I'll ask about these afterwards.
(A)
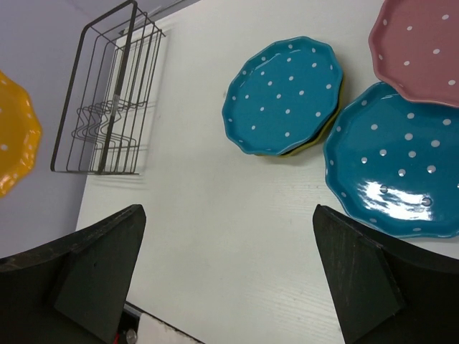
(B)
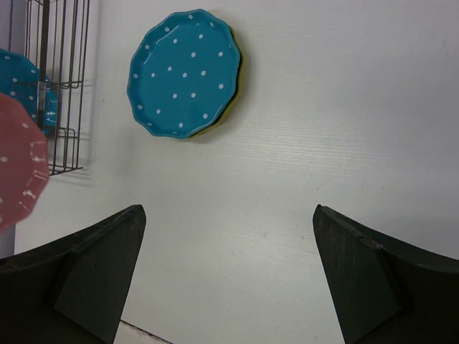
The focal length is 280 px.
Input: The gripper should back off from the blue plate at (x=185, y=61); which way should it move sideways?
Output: Right.
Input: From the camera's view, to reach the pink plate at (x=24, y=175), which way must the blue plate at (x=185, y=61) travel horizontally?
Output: Left.
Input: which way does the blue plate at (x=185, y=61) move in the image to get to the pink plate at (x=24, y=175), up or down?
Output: Down.
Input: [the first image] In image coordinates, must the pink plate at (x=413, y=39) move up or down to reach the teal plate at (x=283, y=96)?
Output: Down.
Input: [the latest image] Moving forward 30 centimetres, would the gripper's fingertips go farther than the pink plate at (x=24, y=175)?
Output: Yes.
